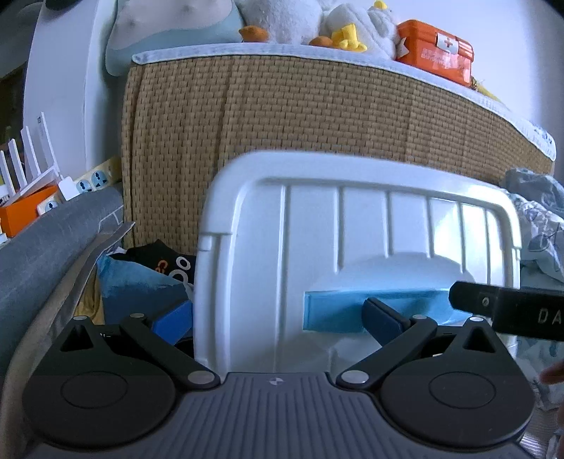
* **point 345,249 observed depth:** 135 millimetres
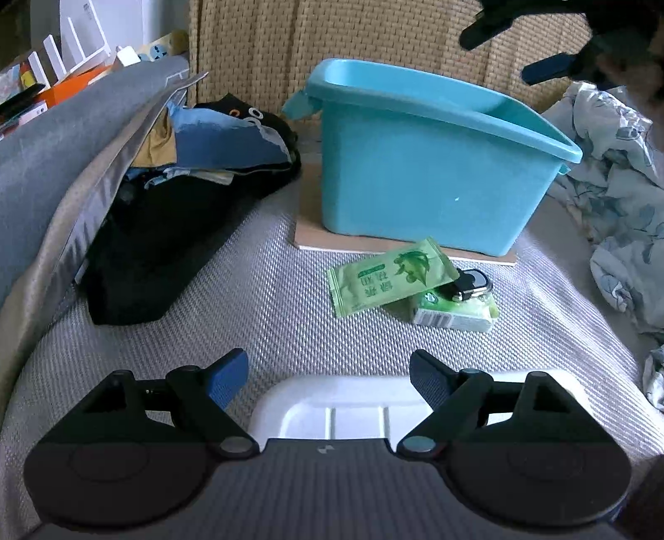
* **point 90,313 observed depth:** 195 millimetres
